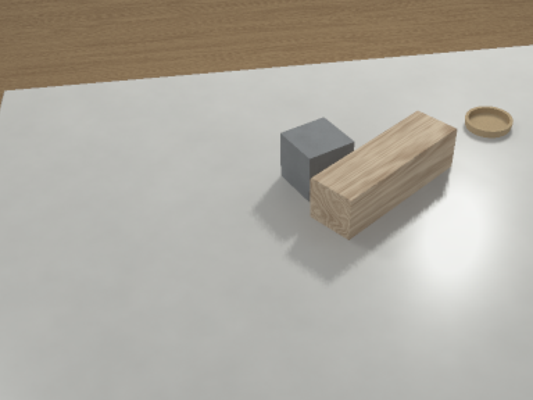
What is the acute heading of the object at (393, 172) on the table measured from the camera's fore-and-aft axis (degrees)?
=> 47
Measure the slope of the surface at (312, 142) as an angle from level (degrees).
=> 0
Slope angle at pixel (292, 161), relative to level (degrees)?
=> 90
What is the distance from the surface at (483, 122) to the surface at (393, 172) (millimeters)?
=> 212
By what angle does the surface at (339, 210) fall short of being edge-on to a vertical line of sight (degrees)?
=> 0
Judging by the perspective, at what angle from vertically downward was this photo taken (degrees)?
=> 51
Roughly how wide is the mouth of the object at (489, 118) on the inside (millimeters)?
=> 48
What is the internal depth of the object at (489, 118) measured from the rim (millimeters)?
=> 7
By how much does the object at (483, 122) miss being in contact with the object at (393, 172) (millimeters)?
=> 70
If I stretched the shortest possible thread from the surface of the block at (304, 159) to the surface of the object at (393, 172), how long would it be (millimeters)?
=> 5
